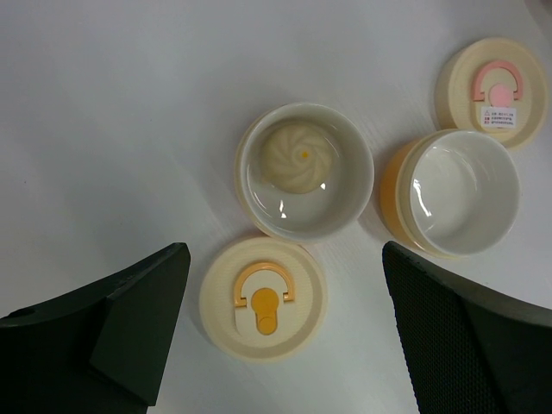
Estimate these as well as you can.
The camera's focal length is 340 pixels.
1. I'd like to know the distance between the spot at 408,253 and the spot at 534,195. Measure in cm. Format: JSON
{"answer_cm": 33}
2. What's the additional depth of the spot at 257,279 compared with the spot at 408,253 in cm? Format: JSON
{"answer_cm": 17}
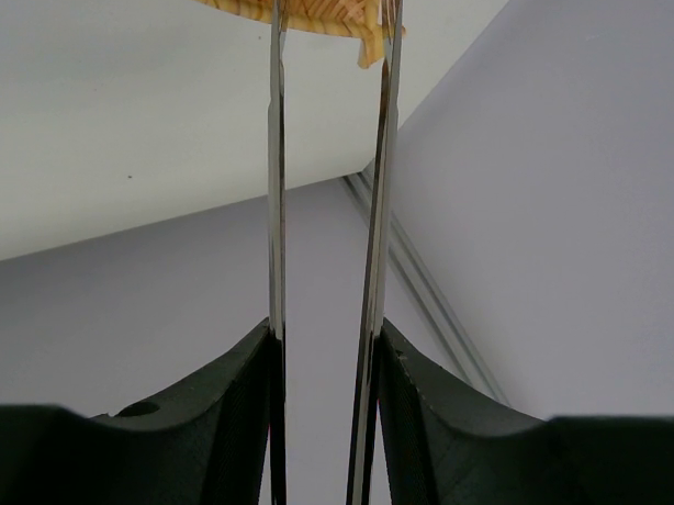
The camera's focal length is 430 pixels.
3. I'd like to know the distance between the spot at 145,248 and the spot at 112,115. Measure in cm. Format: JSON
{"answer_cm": 19}
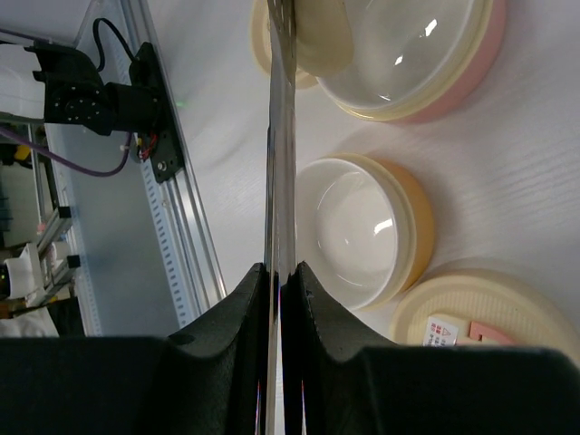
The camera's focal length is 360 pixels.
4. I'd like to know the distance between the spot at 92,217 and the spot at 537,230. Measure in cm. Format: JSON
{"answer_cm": 76}
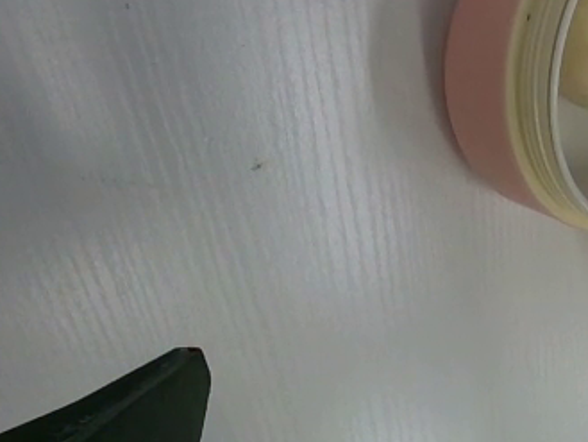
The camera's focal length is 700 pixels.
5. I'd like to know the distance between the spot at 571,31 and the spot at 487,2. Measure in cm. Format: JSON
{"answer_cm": 3}
